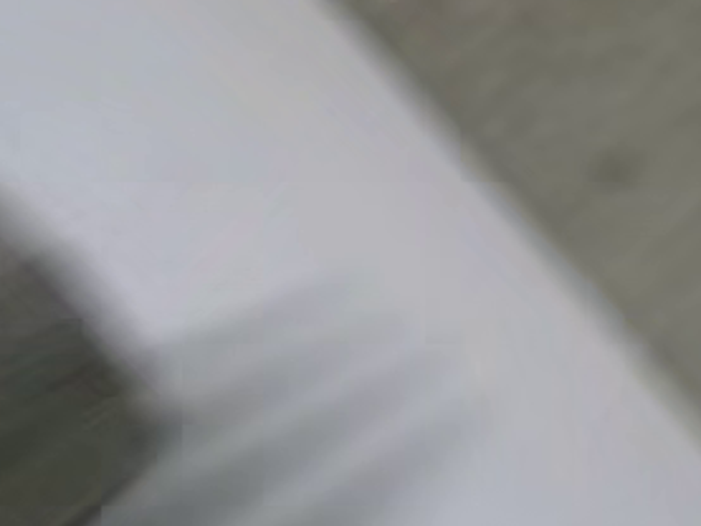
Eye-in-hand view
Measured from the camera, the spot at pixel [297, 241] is 45.5 cm away.
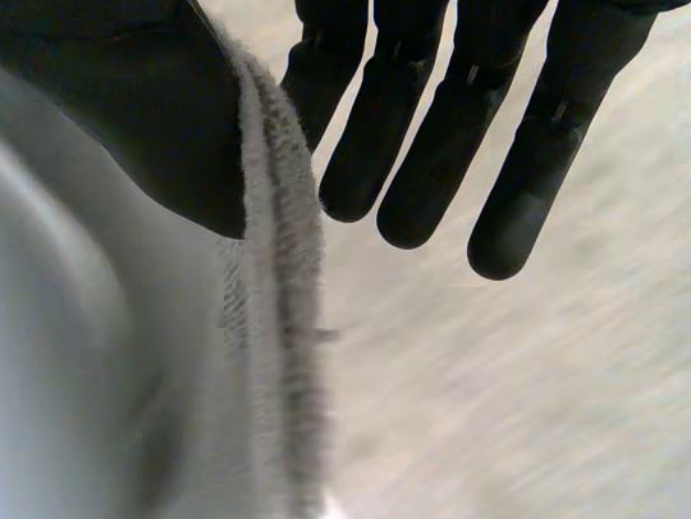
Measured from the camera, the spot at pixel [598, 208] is 52.4 cm away.
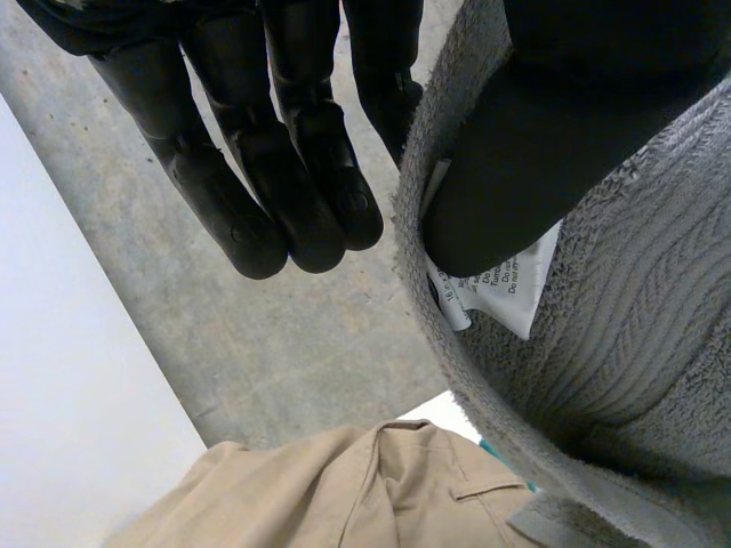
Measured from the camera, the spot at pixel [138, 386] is 52.7 cm away.
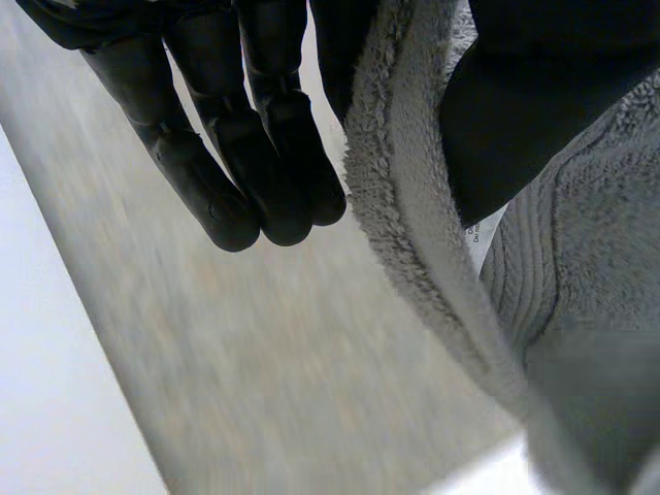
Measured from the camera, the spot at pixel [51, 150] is 59.9 cm away.
